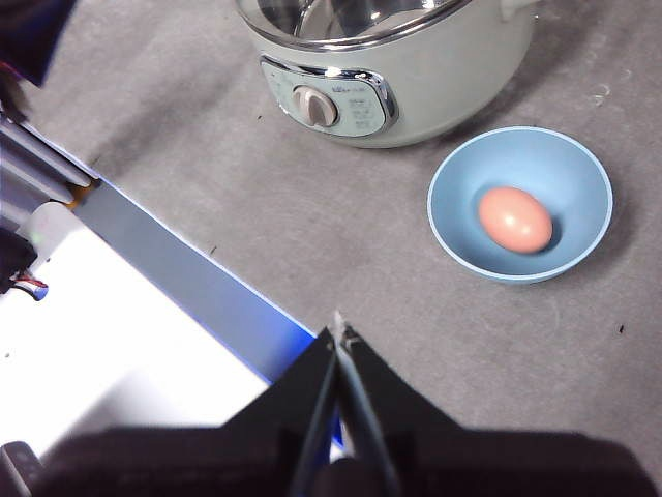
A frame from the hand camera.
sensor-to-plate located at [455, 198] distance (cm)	37
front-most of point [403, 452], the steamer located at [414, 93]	point [403, 452]
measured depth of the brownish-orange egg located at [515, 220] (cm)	34
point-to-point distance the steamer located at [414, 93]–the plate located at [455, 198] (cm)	9
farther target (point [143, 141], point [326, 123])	point [143, 141]
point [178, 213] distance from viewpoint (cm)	48
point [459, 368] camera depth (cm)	34
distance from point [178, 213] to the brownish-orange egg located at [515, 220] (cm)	33
